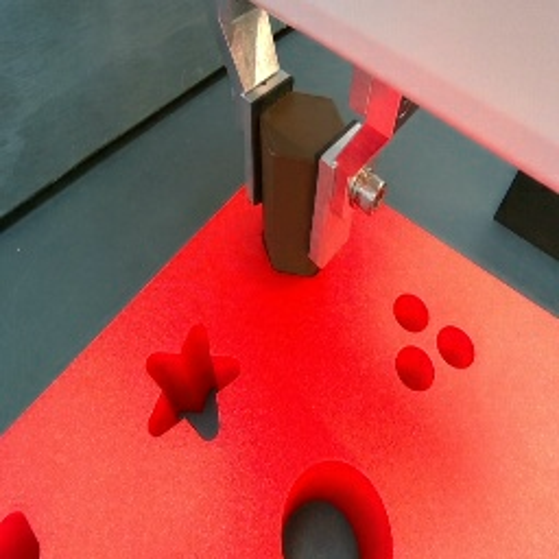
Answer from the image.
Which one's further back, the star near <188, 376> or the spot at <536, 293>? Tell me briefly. Probably the spot at <536, 293>.
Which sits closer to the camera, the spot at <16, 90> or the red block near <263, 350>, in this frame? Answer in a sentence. It looks like the red block near <263, 350> is nearer.
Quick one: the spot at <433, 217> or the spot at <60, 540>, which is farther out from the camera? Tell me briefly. The spot at <433, 217>, I'd say.
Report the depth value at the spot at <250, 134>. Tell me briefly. Approximately 127 mm.
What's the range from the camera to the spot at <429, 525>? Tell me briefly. 111 mm from the camera.
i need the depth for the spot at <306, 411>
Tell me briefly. Approximately 128 mm.
